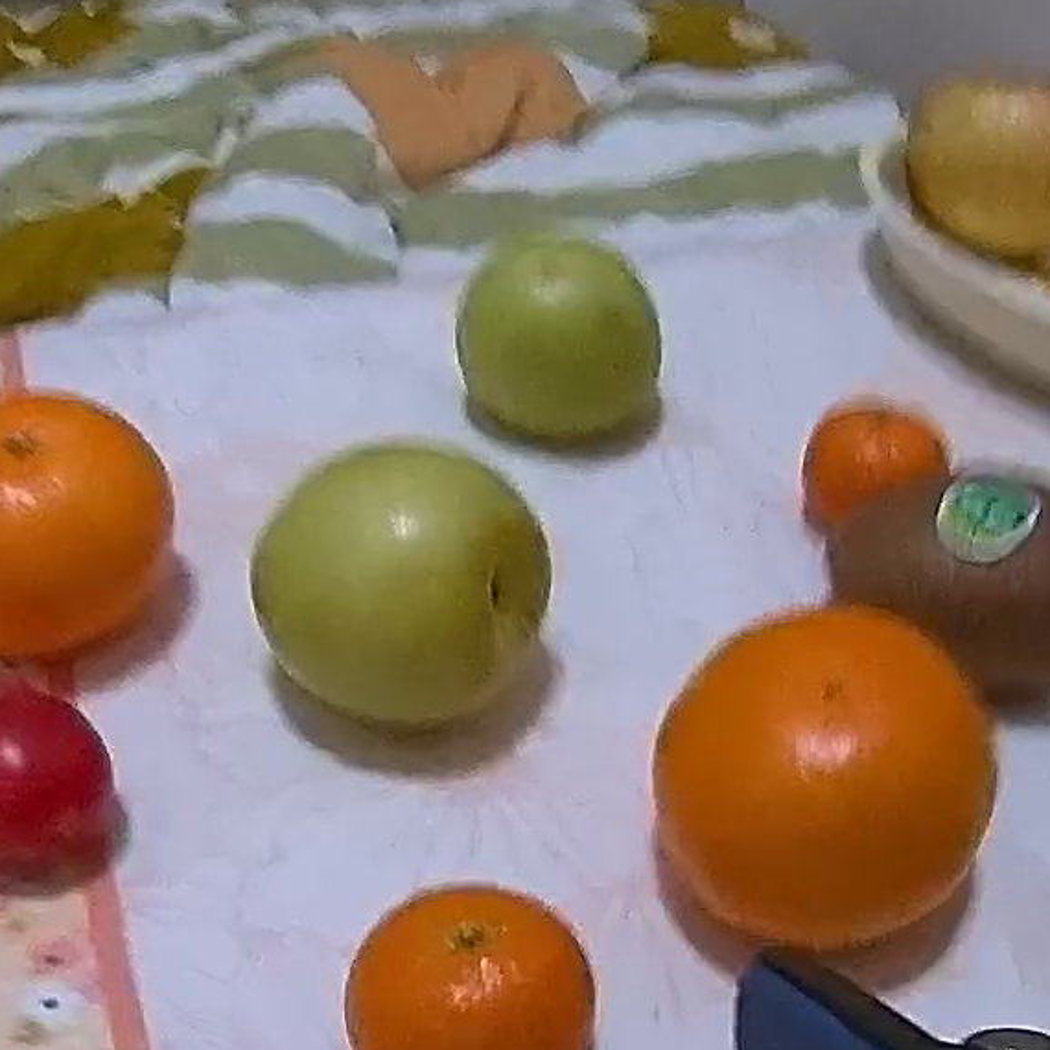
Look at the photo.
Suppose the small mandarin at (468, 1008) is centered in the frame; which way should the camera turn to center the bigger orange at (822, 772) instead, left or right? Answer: right
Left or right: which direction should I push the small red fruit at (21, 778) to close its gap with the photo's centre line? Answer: right
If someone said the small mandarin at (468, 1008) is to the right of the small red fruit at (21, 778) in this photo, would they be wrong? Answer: no
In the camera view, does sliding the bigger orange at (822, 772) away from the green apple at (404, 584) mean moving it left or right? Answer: right
